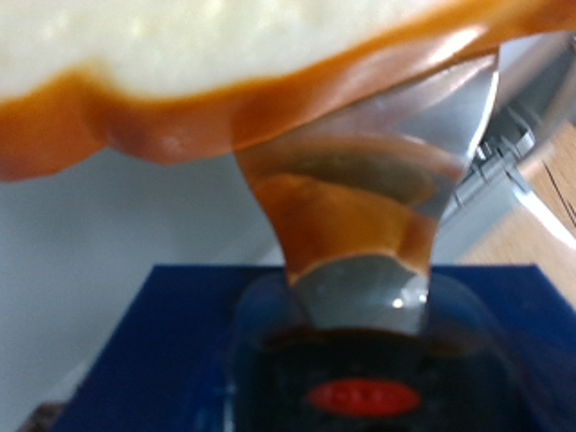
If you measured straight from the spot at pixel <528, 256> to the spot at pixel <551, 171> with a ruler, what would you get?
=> 68 mm
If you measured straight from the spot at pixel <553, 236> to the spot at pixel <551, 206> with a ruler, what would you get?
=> 23 mm
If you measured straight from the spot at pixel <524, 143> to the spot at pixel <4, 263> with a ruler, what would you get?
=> 244 mm
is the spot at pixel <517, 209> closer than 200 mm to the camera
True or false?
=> False
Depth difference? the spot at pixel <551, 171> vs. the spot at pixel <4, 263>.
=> 258 mm
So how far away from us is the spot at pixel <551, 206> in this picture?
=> 407 mm
